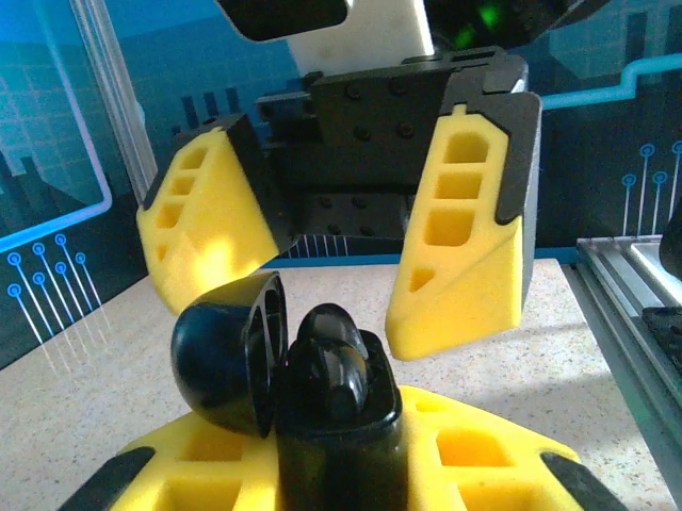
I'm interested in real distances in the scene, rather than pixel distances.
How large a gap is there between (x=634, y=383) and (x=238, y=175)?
38.8 centimetres

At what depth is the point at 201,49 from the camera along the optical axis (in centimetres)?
66.7

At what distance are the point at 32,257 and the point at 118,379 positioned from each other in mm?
258

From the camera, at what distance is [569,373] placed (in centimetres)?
36.7

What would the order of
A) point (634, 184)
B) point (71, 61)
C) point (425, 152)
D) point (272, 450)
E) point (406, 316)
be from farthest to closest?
point (71, 61) → point (634, 184) → point (425, 152) → point (406, 316) → point (272, 450)

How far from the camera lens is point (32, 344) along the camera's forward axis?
0.578 metres

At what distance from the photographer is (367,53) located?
147 millimetres

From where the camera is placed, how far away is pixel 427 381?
0.388m

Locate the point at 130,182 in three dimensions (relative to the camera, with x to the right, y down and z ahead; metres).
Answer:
(-0.388, -0.133, 0.760)

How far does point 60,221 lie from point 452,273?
0.706 m

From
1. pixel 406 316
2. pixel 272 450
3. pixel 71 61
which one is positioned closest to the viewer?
pixel 272 450

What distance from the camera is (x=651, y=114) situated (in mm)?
535

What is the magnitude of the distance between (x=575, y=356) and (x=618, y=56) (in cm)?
39.6

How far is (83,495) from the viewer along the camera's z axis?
5.2cm

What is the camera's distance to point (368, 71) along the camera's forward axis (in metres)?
0.142

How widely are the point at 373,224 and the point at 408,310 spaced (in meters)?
0.090

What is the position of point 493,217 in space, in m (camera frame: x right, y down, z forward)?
(0.034, -0.008, 0.091)

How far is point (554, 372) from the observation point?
371 millimetres

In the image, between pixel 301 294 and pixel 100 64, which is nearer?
pixel 301 294

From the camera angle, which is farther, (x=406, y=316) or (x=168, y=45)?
(x=168, y=45)

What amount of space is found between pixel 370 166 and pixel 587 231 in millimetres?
575

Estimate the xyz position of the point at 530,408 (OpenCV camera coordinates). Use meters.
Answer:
(0.155, 0.126, 0.338)

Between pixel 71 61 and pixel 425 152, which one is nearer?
pixel 425 152
